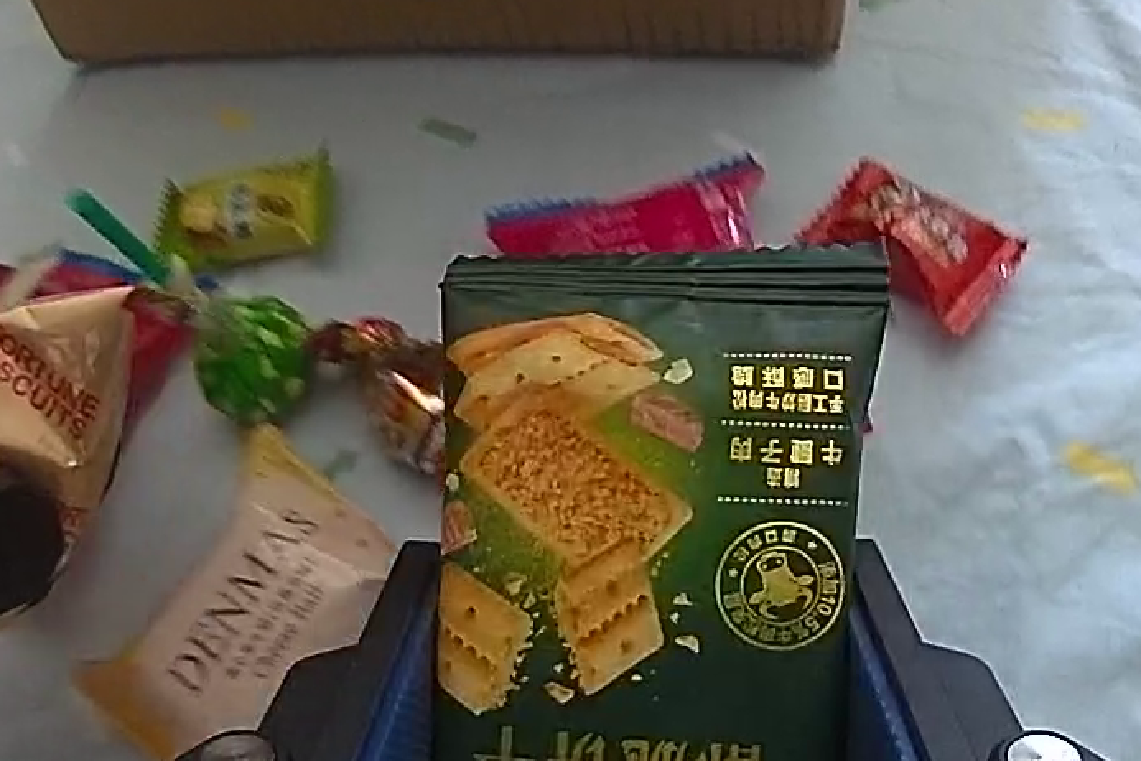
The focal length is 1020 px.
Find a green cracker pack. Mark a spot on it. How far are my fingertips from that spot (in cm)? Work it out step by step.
Where the fingertips would meet: at (644, 572), depth ≈ 12.9 cm
Green cracker pack: at (654, 425), depth ≈ 10.9 cm
Ahead = object depth − fingertip depth = 10.9 − 12.9 = -2.0 cm
Right of the fingertips ≈ 0.1 cm
Down from the fingertips ≈ -2.2 cm
Straight-line distance = √(ahead² + right² + down²) = √((-2.0)² + 0.1² + (-2.2)²) = 3.0 cm
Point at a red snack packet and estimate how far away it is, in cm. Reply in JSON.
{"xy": [955, 262], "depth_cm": 18.9}
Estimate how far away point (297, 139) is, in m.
0.245
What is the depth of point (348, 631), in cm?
14.2
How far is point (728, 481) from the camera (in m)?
0.106
